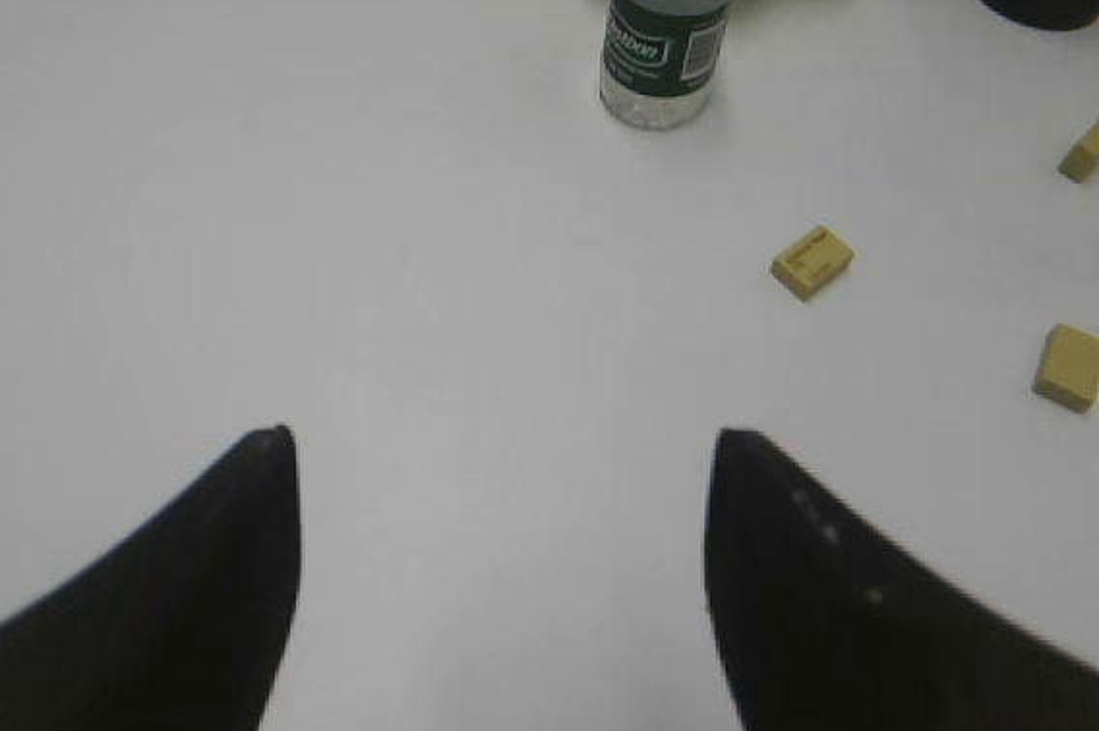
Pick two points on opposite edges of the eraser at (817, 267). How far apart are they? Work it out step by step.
Physical size ≈ 2.3 cm
Edge pixels: (796, 243), (829, 281)
Size in the image = sqrt((829 - 796)^2 + (281 - 243)^2) = 50 px
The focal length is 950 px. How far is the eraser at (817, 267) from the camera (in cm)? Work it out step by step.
Distance from the camera = focal length * physical size / size in the image = 950 * 2.3 / 50 = 43.7 cm
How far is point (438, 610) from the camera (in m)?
0.354
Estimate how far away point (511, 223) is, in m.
0.460
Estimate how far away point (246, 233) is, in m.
0.455
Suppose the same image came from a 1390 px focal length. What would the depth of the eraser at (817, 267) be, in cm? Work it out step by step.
Distance from the camera = focal length * physical size / size in the image = 1390 * 2.3 / 50 = 63.9 cm
